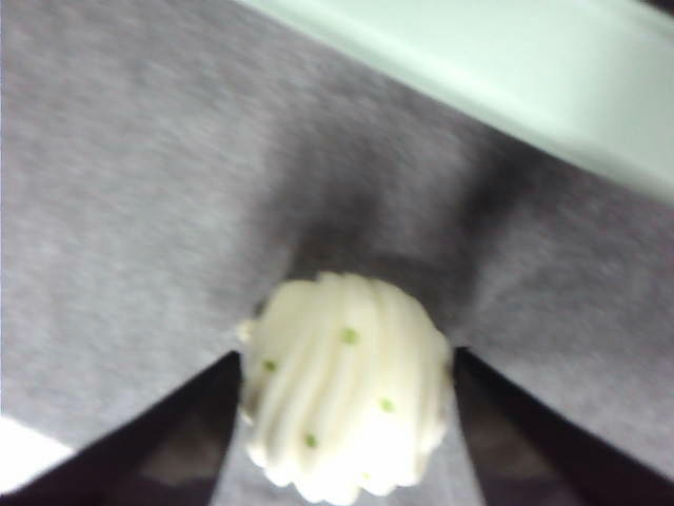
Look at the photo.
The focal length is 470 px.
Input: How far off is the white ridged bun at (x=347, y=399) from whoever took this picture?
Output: 97 mm
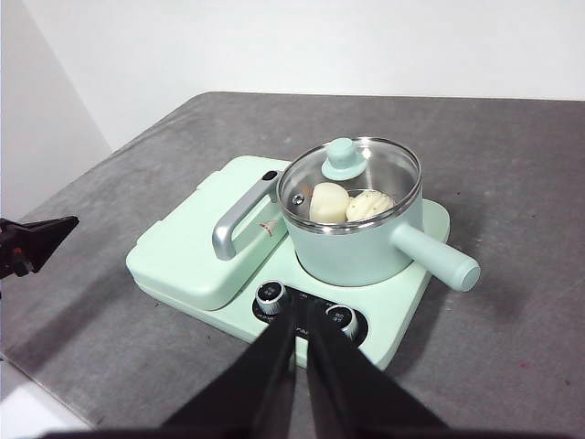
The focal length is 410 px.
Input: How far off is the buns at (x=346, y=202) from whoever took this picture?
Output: 448 mm
